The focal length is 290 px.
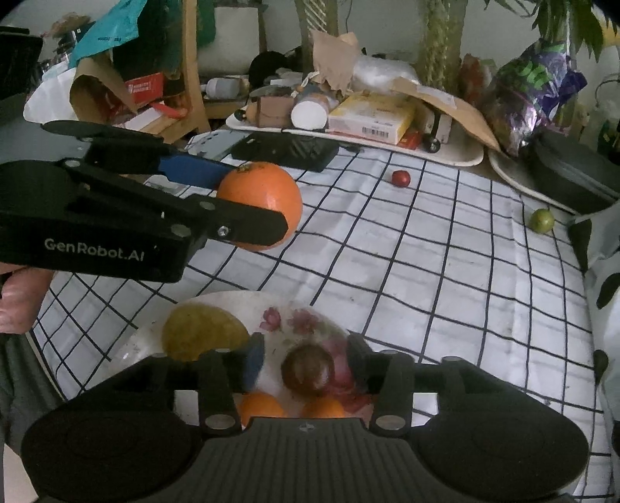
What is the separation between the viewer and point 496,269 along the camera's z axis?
0.23 metres

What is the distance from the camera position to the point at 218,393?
69 mm

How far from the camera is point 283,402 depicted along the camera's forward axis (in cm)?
17.3

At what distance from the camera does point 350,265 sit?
0.813ft

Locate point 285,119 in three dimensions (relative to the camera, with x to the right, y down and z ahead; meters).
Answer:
(-0.033, -0.229, 0.399)

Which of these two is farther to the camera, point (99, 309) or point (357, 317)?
point (99, 309)

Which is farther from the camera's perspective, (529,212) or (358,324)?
(529,212)

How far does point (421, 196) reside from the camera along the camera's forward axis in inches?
11.80

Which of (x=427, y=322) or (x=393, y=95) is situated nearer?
(x=427, y=322)

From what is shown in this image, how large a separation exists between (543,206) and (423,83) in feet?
0.90

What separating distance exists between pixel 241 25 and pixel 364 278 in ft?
3.18

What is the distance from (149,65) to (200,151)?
615 mm

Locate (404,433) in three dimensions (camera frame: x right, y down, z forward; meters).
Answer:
(0.020, 0.034, 0.051)

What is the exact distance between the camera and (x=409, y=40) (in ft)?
2.21

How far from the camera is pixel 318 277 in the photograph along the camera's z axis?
24.3 centimetres

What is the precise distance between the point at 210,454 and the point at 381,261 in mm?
223

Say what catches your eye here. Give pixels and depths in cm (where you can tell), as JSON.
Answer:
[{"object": "dark brown fruit", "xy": [307, 370], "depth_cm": 16.5}, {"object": "small green fruit", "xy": [541, 220], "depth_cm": 23.9}, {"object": "small red fruit", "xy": [401, 177], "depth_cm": 30.5}, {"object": "flowered plate", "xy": [233, 304]}, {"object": "yellow-green fruit", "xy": [203, 332], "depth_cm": 15.5}]

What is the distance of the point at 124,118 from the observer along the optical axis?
61.9 cm
